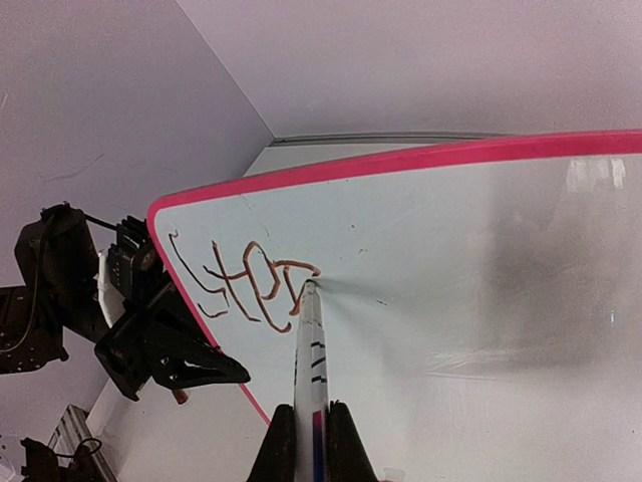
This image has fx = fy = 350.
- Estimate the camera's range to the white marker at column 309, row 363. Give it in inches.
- 4.1 in
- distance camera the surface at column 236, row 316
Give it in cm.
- 19.4 cm
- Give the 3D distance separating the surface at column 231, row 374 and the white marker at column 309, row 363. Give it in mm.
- 148 mm
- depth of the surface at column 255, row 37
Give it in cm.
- 56.7 cm
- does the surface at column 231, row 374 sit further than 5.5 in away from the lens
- Yes
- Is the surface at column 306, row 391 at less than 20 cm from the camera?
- Yes
